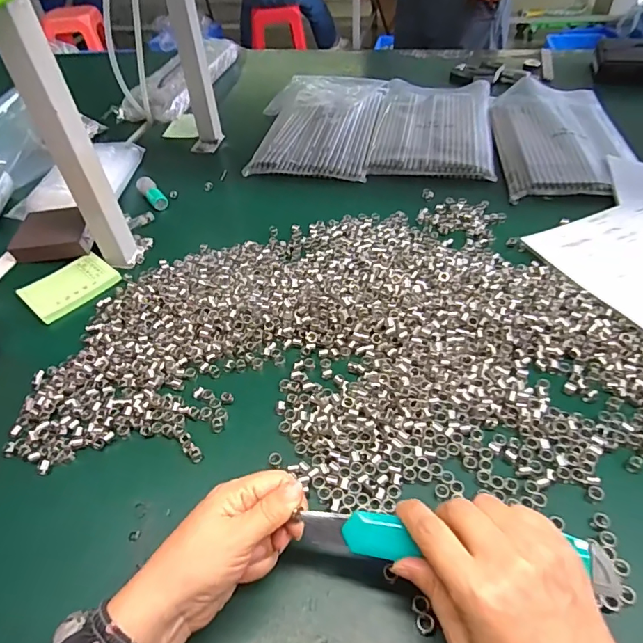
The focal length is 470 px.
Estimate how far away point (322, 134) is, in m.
0.781
